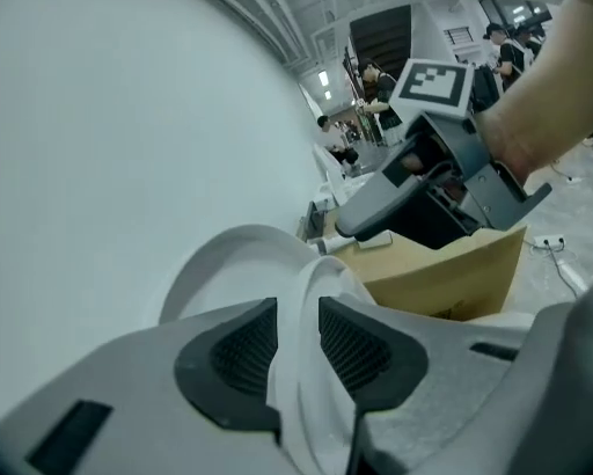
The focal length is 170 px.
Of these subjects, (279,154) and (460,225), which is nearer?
(460,225)

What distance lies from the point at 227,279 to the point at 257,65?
5.924 feet

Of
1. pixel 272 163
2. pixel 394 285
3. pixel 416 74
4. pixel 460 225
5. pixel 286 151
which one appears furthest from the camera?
pixel 286 151

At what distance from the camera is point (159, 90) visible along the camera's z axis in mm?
326

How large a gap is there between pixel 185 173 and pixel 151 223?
17.3 centimetres

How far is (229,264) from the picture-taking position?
0.710ft

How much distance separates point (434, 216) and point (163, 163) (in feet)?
1.73

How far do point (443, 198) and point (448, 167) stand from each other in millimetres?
52

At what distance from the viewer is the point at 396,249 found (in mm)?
507

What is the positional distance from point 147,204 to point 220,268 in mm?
266

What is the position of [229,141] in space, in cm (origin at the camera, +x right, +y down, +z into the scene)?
(-26.6, -37.1, 60.4)

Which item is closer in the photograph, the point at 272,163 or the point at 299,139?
the point at 272,163

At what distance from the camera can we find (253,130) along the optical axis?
0.79 meters

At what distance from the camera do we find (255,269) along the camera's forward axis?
0.826 feet

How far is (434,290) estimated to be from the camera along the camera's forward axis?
0.41m

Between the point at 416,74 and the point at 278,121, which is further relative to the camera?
the point at 278,121

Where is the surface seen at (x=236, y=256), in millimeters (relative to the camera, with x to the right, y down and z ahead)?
(-79, 26, 229)

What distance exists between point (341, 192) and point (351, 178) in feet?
4.08

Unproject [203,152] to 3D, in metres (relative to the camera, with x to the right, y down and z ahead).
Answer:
(-0.293, -0.258, 0.469)

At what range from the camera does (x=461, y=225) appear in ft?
0.44

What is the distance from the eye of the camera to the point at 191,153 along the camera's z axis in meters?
0.43

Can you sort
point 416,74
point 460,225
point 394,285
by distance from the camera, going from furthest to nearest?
point 394,285 > point 460,225 > point 416,74

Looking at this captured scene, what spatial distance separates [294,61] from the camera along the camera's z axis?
2.23 m
